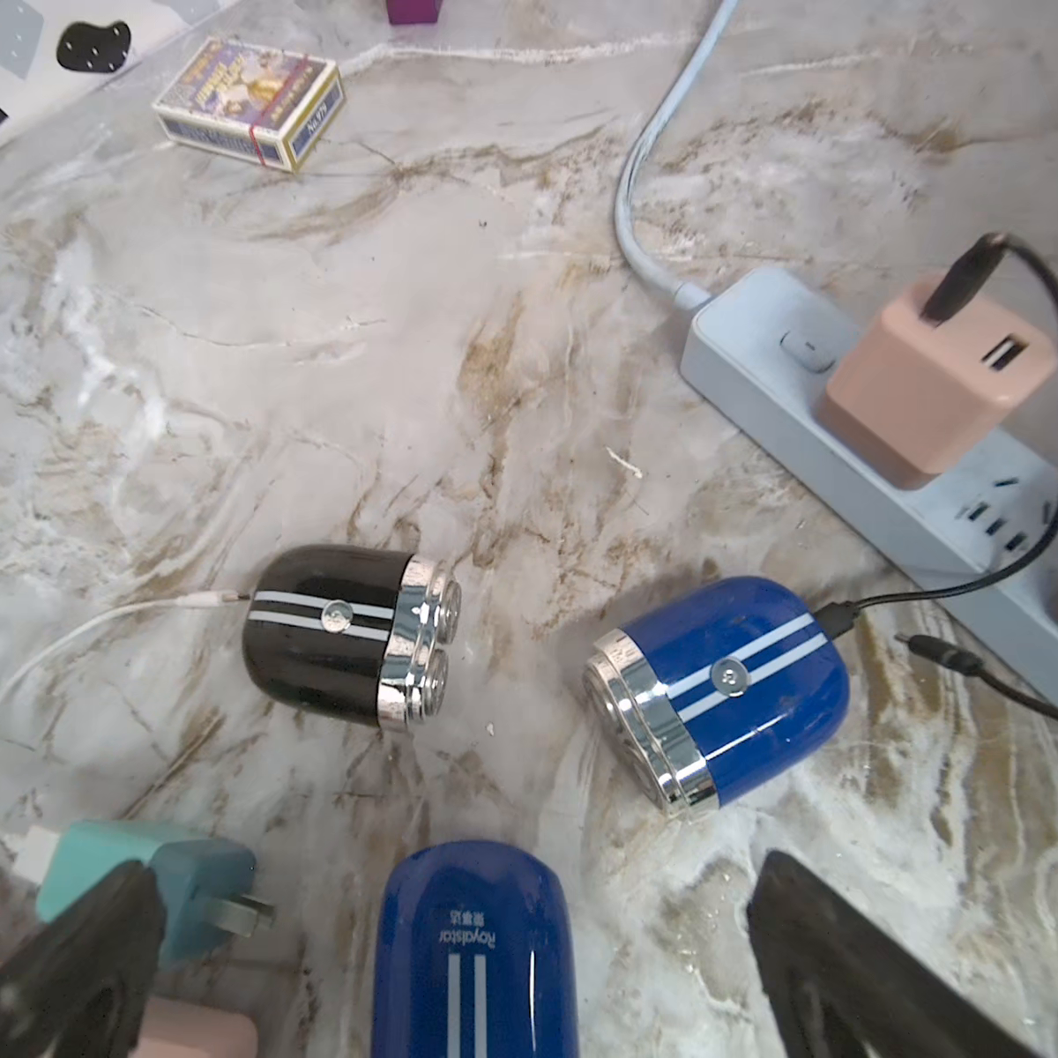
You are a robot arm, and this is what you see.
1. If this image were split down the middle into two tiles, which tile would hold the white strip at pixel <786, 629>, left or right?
Right.
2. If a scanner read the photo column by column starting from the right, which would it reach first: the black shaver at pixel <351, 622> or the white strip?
The white strip.
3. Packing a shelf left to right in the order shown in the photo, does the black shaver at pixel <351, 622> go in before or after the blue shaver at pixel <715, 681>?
Before.
